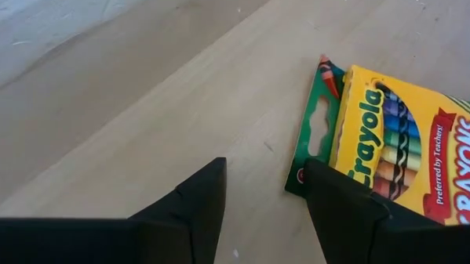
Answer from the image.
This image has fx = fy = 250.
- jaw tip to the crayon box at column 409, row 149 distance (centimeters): 6.4
